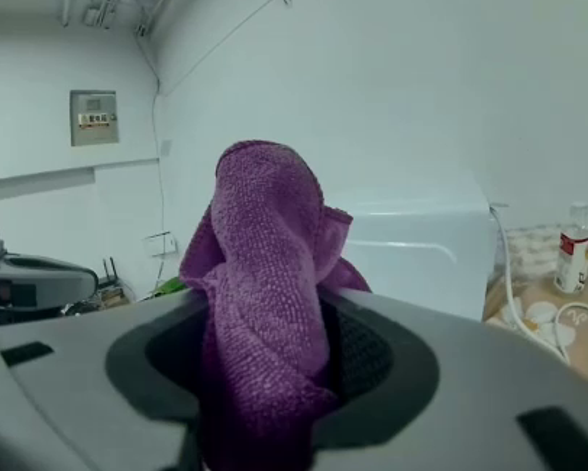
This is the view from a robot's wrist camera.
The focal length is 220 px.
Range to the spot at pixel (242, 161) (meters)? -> 0.093
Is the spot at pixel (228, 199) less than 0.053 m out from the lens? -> no
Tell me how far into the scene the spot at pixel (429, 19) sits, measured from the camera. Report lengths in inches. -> 21.1
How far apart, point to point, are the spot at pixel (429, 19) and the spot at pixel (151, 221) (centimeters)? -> 260.6
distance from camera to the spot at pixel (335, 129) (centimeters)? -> 95.4
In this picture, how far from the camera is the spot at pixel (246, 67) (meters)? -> 1.080
